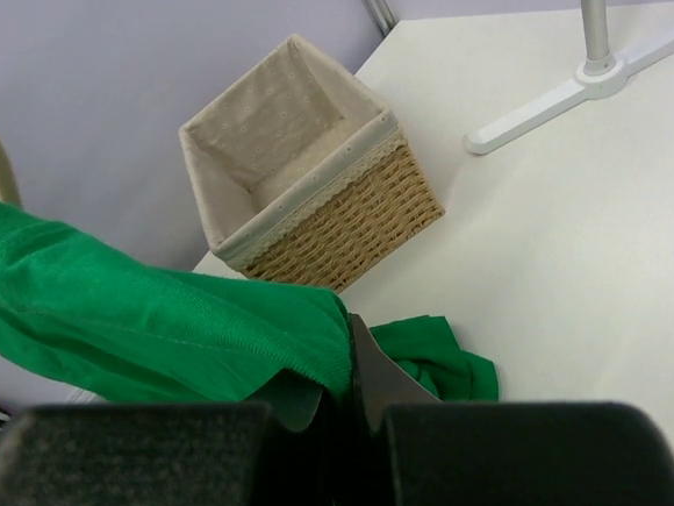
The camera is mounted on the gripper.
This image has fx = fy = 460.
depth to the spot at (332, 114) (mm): 817
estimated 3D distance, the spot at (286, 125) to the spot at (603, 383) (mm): 626
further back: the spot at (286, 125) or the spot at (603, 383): spot at (286, 125)
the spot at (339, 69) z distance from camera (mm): 575
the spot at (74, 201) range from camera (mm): 722
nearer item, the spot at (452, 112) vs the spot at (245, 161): spot at (452, 112)
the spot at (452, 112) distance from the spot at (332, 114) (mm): 219
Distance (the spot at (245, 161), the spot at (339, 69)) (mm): 301
